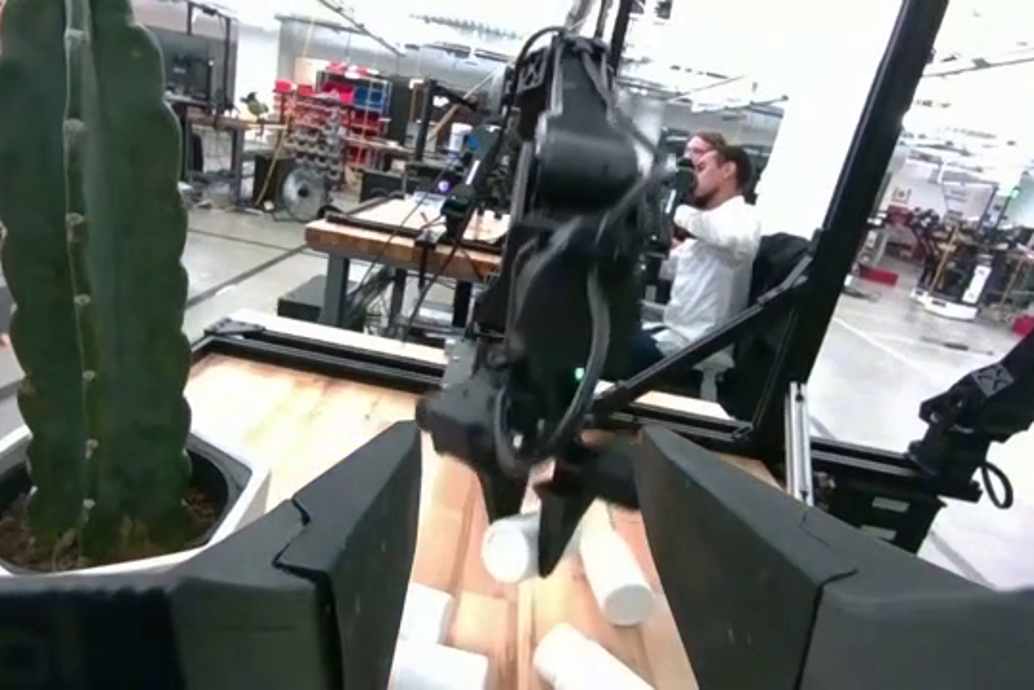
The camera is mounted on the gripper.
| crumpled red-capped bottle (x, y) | not in the image |
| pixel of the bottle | [516, 549] |
